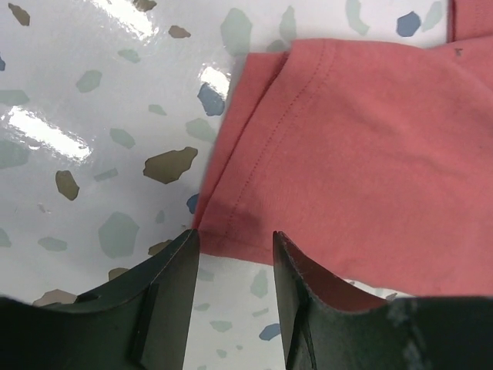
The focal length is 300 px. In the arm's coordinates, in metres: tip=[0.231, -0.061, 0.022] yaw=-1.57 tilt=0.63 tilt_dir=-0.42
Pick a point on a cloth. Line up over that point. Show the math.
Cloth: pixel (353, 149)
Going straight down, the gripper lands at: (229, 227)
Error right in the picture ≈ 0.071 m
Error up in the picture ≈ 0.039 m
Picture right, in the arm's axes = (cos(yaw), sin(yaw)) = (cos(-1.57), sin(-1.57)) = (0.001, -1.000)
Picture up, in the arm's axes = (-sin(yaw), cos(yaw)) = (1.000, 0.001)
Move = error right · picture right + error up · picture up = 0.071 · (0.001, -1.000) + 0.039 · (1.000, 0.001) = (0.039, -0.071) m
Target = tip + move = (0.231, -0.061) + (0.039, -0.071) = (0.270, -0.132) m
Length of the move = √(0.039² + (-0.071)²) = 0.081 m
Lined up to begin with (within 0.02 m)? 0.081 ≥ 0.02, so no
